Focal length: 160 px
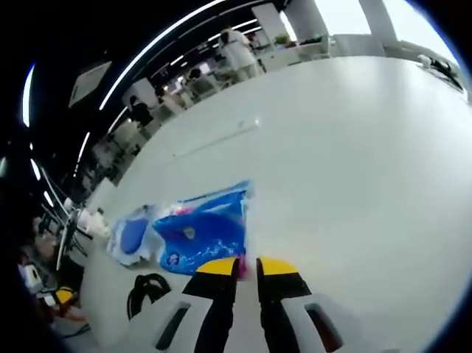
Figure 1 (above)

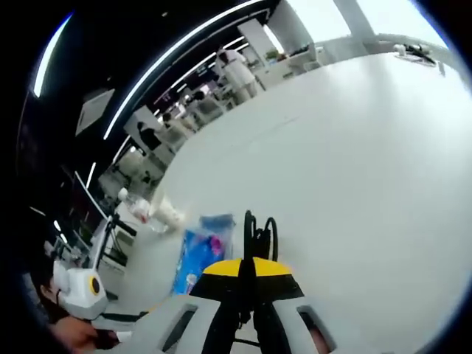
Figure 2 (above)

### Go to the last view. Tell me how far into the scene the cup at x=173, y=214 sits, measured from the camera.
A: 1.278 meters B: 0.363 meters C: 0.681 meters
B

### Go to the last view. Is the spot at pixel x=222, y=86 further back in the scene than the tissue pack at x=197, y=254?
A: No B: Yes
B

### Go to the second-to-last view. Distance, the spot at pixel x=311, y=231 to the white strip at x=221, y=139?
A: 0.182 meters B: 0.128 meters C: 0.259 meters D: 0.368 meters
C

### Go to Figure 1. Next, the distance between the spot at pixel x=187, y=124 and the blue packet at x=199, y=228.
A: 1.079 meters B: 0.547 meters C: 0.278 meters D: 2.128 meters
B

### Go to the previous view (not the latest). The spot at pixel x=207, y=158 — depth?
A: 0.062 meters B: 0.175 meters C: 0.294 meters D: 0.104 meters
C

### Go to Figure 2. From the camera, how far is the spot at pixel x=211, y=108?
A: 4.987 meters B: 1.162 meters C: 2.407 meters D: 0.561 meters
C

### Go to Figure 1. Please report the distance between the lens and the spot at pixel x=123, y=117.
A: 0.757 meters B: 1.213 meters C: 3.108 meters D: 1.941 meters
C

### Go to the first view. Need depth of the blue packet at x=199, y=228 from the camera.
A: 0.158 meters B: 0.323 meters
A

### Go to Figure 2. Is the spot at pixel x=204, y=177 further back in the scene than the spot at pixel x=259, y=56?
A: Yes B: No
B

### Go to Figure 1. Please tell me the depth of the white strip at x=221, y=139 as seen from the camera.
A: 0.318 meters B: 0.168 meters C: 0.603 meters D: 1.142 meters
A

